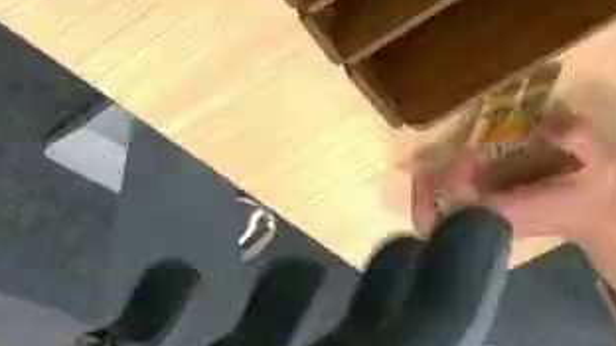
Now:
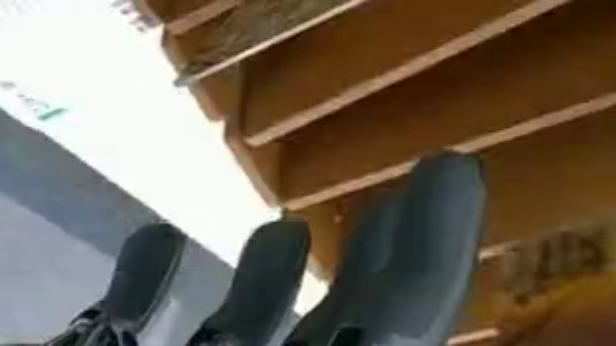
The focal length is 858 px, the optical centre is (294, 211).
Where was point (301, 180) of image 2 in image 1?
out of view
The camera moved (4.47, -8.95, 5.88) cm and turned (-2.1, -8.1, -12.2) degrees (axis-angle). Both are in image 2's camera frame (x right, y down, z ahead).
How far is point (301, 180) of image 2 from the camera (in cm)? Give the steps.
In image 1: out of view, so can't triangulate
Estimated depth ≈ 20.1 cm
